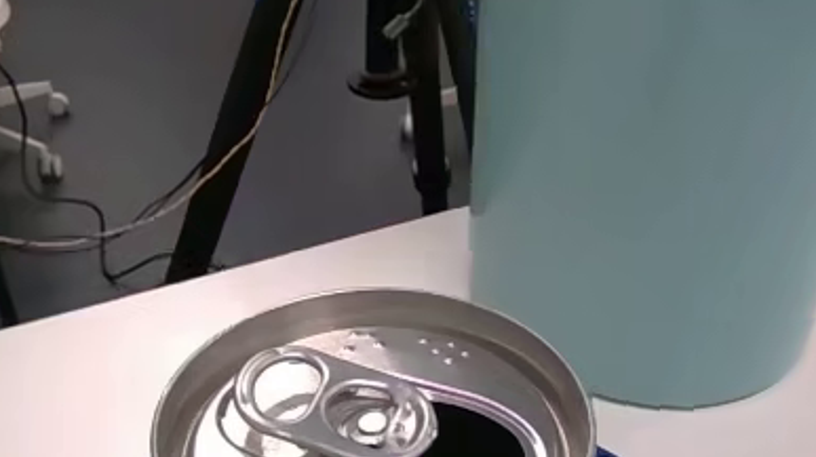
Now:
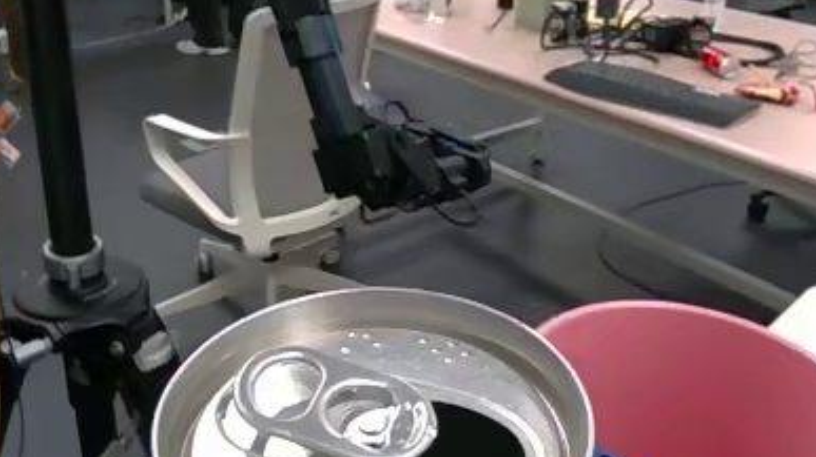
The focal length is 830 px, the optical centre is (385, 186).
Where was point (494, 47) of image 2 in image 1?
out of view
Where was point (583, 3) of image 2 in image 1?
out of view
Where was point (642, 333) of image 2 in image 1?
out of view
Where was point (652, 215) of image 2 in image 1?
out of view
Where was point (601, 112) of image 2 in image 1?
out of view
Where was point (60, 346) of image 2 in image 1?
out of view
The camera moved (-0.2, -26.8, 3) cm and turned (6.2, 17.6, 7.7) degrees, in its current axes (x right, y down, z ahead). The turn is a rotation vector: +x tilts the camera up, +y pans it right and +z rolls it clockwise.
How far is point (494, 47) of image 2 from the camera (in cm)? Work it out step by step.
In image 1: out of view, so can't triangulate
Depth by eye ≈ 210.2 cm
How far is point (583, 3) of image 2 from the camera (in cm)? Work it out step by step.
In image 1: out of view, so can't triangulate
Depth by eye ≈ 223.0 cm
